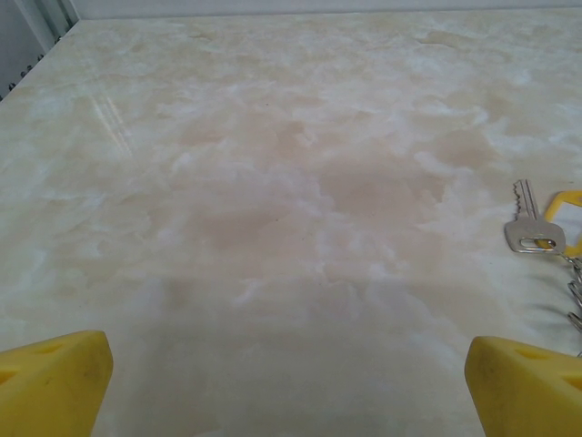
How far does the spot at column 54, row 294 sit from the key at column 525, row 228?
(1) 0.24 meters
(2) 0.12 meters
(3) 0.06 meters
Answer: (1) 0.24 meters
closest to cam between the spot at column 50, row 143 and the key at column 525, row 228?
(1) the key at column 525, row 228
(2) the spot at column 50, row 143
Answer: (1) the key at column 525, row 228
The spot at column 54, row 294 is how far from the camera?
(1) 0.30 meters
(2) 0.51 meters
(3) 0.18 meters
Answer: (3) 0.18 meters
Please report the distance between the lens and the spot at column 350, row 282.
(1) 0.10 meters
(2) 0.17 meters
(3) 0.28 meters
Answer: (2) 0.17 meters
From the camera, how far is the spot at column 249, row 374?
(1) 0.07 meters
(2) 0.15 meters
(3) 0.32 meters
Answer: (2) 0.15 meters
What's the z-distance of the spot at column 435, row 266 from the camera?
(1) 0.17 meters
(2) 0.36 meters
Answer: (1) 0.17 meters
What's the camera's distance to the spot at column 298, row 44?
(1) 0.32 meters
(2) 0.21 meters
(3) 0.75 meters
(4) 0.49 meters
Answer: (1) 0.32 meters
